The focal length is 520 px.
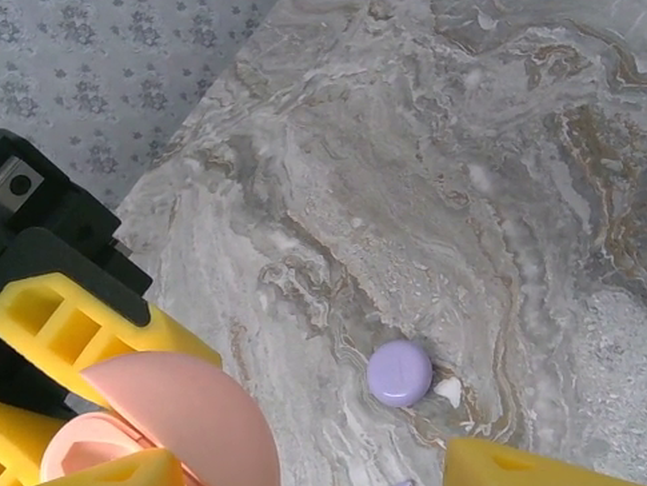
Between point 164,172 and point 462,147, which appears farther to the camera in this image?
point 164,172

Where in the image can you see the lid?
(192, 435)

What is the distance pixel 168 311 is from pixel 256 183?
0.17 m

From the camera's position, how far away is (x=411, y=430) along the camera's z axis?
0.37m

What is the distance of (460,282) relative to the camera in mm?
405

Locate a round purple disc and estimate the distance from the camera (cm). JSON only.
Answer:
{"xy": [399, 373], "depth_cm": 37.3}

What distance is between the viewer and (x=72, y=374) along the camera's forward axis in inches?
4.14

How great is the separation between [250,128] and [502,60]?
293mm

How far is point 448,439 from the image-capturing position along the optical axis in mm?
354

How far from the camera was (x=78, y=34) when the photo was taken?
640 mm

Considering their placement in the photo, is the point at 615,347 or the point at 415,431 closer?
the point at 615,347

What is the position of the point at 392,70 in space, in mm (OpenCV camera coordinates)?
(72, -180, 553)

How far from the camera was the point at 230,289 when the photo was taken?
52.7 centimetres

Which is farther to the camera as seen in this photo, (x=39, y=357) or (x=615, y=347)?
(x=615, y=347)

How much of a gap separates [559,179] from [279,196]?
0.27 metres

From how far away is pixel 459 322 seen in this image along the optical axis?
0.39 metres

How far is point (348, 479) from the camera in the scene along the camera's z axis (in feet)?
1.23

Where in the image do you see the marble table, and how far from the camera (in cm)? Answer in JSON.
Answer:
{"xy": [519, 148], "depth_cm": 43.3}

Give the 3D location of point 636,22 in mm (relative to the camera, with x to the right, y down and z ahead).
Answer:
(252, -178, 433)

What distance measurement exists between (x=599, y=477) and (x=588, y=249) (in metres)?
0.33
